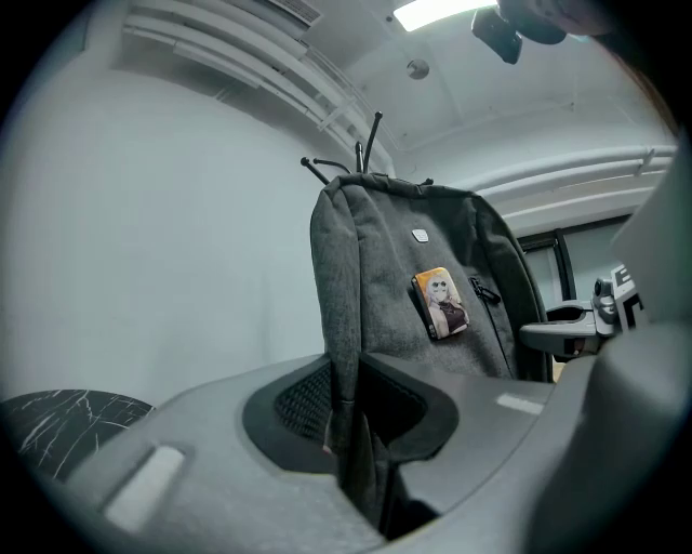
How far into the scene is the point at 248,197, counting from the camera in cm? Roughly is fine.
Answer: The camera is 89 cm from the point at 248,197.
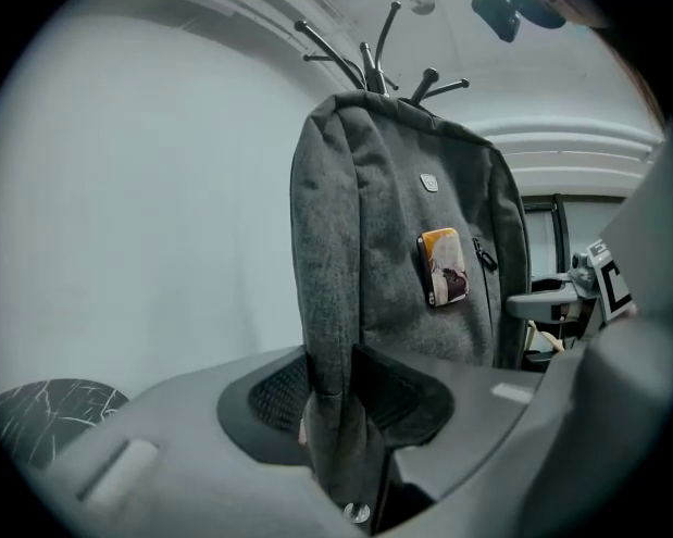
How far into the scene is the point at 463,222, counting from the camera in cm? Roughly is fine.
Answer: The camera is 15 cm from the point at 463,222.
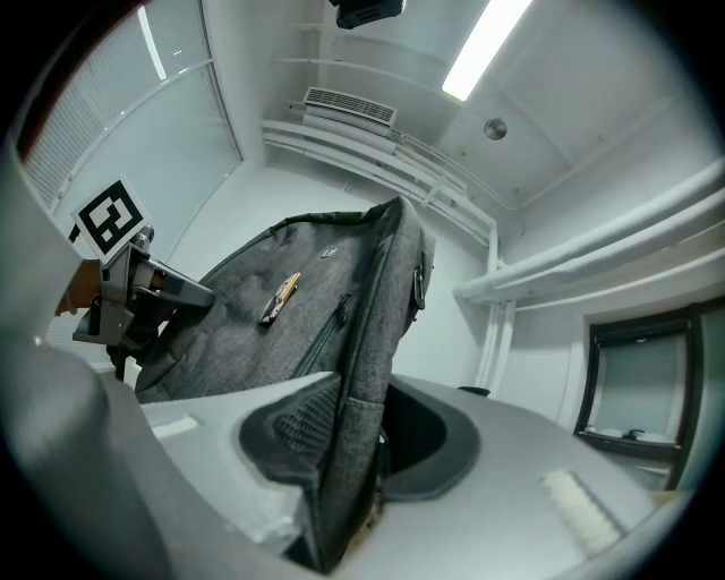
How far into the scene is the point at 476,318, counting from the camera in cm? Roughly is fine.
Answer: The camera is 183 cm from the point at 476,318.
